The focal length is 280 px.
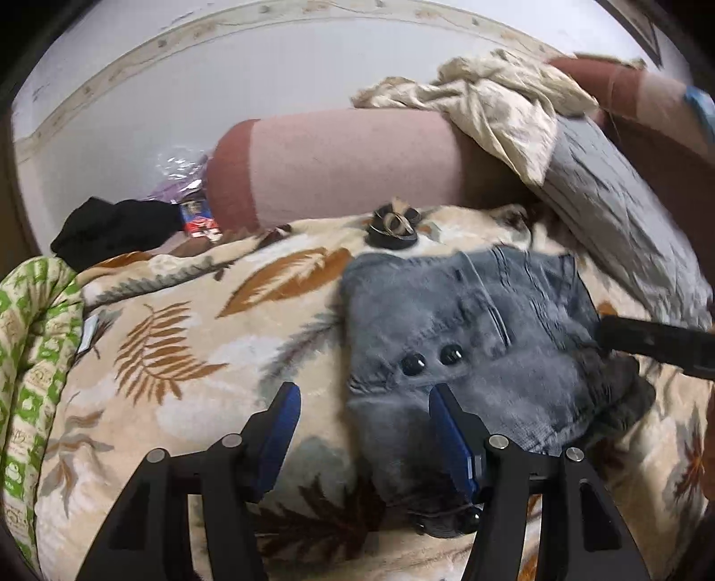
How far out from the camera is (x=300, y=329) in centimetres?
25.2

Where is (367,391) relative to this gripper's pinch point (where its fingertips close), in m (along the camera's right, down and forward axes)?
(0.004, 0.013, 0.036)

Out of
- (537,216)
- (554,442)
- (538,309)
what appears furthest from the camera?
(537,216)

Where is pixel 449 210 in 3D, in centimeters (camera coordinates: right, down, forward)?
(14.8, -17.4, 42.2)

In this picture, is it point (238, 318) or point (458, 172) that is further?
point (458, 172)

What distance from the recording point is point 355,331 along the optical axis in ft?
0.642

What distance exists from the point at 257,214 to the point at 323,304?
26.1cm

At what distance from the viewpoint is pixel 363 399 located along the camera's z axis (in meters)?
0.163

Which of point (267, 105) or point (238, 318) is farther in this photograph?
point (267, 105)

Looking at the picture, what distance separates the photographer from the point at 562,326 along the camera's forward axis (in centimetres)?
16.5

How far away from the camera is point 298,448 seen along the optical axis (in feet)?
0.549

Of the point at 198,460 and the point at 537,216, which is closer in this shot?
the point at 198,460

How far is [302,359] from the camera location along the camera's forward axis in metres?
0.225

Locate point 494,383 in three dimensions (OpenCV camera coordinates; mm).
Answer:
(74, 39, 136)

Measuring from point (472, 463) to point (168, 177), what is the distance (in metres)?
0.626

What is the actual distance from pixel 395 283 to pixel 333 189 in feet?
0.987

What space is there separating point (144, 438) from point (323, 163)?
0.454 meters

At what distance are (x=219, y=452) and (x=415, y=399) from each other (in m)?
0.107

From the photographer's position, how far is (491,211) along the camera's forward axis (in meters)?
0.446

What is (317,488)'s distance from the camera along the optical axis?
0.147 metres

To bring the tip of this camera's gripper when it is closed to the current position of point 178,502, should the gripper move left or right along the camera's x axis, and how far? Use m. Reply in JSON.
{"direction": "left", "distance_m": 0.051}

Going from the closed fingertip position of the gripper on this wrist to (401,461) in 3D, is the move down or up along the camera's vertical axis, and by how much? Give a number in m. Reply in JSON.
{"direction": "down", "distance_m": 0.036}

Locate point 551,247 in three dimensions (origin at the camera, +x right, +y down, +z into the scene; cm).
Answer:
(31.1, -10.9, 36.0)

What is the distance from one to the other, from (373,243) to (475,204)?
0.260 meters

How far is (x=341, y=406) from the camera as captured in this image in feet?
0.627

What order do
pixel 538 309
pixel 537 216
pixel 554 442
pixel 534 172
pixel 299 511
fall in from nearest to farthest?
pixel 554 442, pixel 299 511, pixel 538 309, pixel 534 172, pixel 537 216

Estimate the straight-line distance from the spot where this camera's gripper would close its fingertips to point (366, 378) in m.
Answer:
0.040
